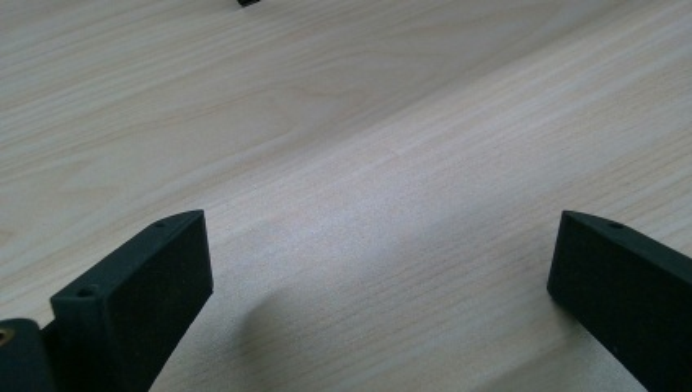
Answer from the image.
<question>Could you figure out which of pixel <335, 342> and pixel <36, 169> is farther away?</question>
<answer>pixel <36, 169></answer>
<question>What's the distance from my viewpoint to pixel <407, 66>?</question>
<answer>211 mm</answer>
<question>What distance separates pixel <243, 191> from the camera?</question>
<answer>181 mm</answer>
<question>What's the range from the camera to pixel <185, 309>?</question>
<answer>92 mm</answer>
